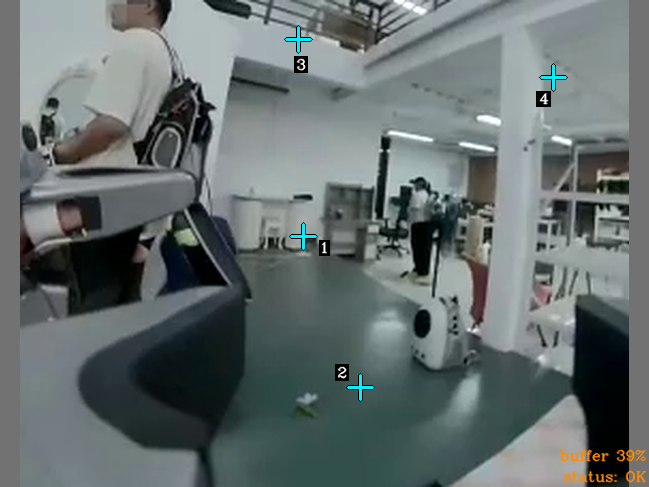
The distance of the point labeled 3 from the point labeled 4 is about 3.17 m.
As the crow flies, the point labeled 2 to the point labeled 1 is 3.53 m.
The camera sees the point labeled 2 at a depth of 1.86 m.
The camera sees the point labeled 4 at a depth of 2.76 m.
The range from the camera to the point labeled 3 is 3.40 m.
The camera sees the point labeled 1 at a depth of 5.23 m.
